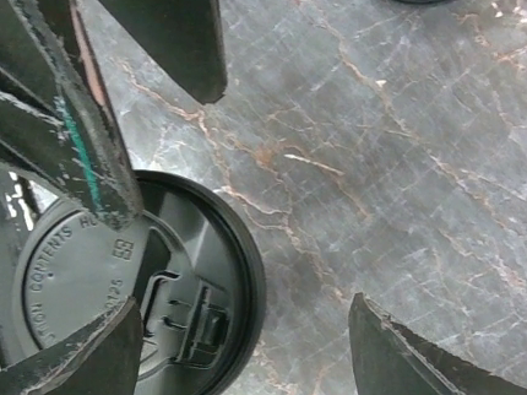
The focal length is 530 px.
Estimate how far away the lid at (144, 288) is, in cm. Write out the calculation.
Real span: about 8.5 cm
Opposite edges: (43, 215), (246, 362)
Span in pixels = sqrt((246 - 43)^2 + (362 - 215)^2) = 251 px
Distance = focal length * real span / span in pixels = 530 * 8.5 / 251 = 17.9 cm
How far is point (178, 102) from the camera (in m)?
0.31
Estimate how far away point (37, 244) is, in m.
0.18
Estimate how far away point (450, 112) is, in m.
0.29
